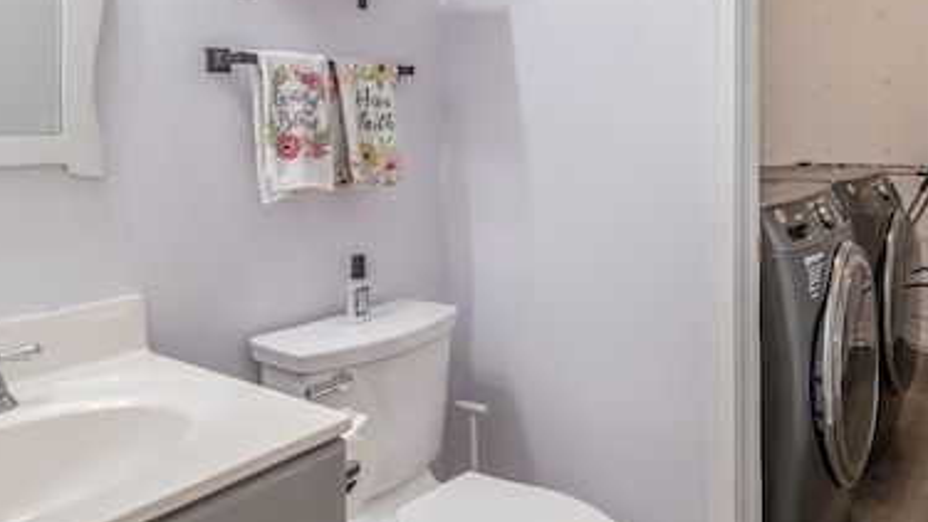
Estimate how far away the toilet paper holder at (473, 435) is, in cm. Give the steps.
Opposite edges: (464, 399), (479, 471)
Actual size ≈ 17.2 cm
Size in the image = √((479 - 464)² + (471 - 399)²) = 74 px
Focal length ≈ 760 px
Depth = focal length · actual size / size in the image = 760 · 17.2 / 74 = 176.6 cm
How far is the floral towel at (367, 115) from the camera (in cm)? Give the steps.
Opposite edges: (365, 60), (368, 187)
Actual size ≈ 27.4 cm
Size in the image = √((368 - 365)² + (187 - 60)²) = 127 px
Depth = focal length · actual size / size in the image = 760 · 27.4 / 127 = 164.0 cm
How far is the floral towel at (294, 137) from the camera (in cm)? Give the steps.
Opposite edges: (288, 51), (297, 193)
Actual size ≈ 28.3 cm
Size in the image = √((297 - 288)² + (193 - 51)²) = 142 px
Depth = focal length · actual size / size in the image = 760 · 28.3 / 142 = 151.5 cm
